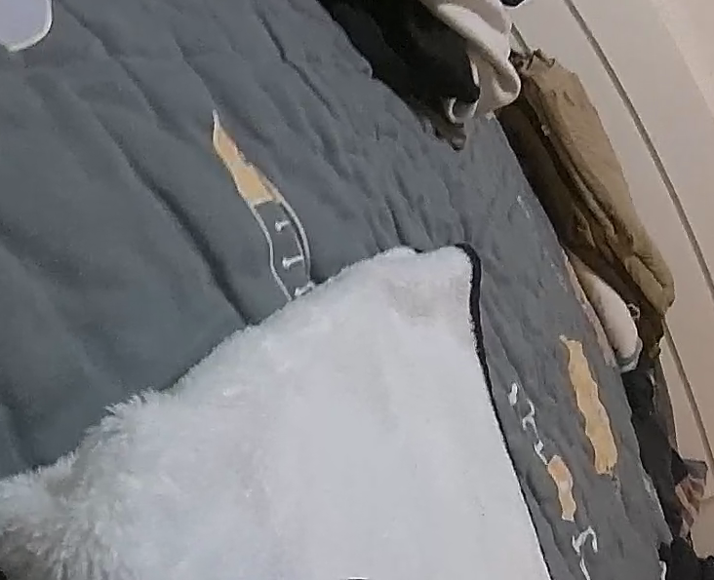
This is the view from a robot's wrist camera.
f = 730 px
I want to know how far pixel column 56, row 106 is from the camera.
about 0.213 m
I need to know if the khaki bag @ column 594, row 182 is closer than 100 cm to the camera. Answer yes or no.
no
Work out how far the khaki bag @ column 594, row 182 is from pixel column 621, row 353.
about 0.376 m
